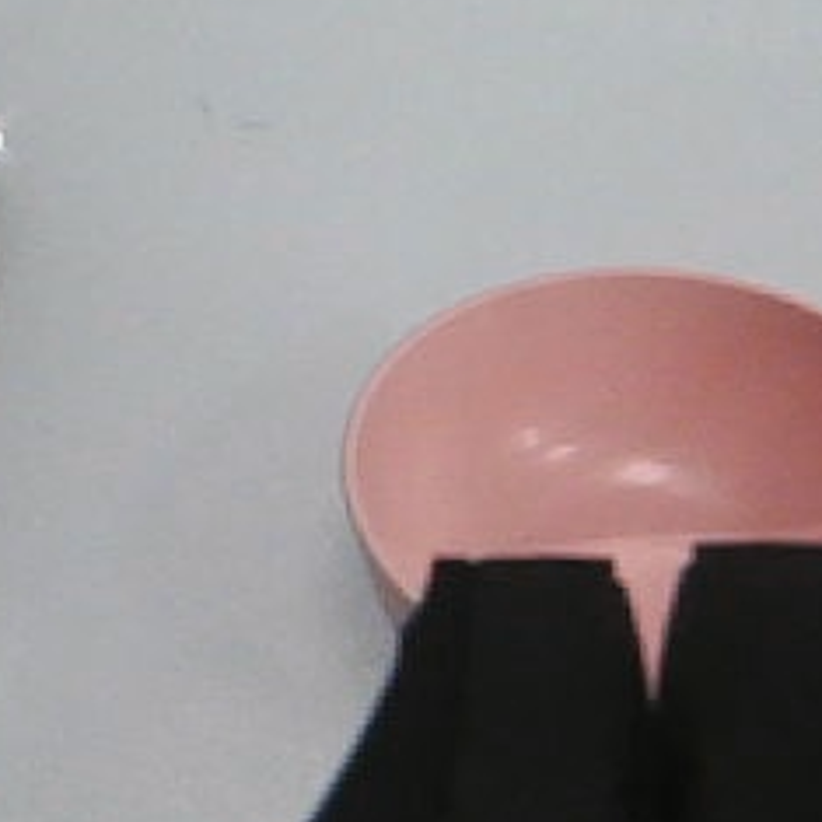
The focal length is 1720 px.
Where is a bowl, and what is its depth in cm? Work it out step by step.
Location: (634, 417)
Edge pixels: (659, 271), (659, 638)
Size in the image = 638 - 271 = 367 px
Physical size ≈ 8.7 cm
Distance from the camera = focal length × physical size / size in the image = 1720 × 8.7 / 367 = 40.8 cm
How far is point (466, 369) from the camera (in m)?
0.406
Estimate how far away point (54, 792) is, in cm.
35.4
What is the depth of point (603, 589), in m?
0.110
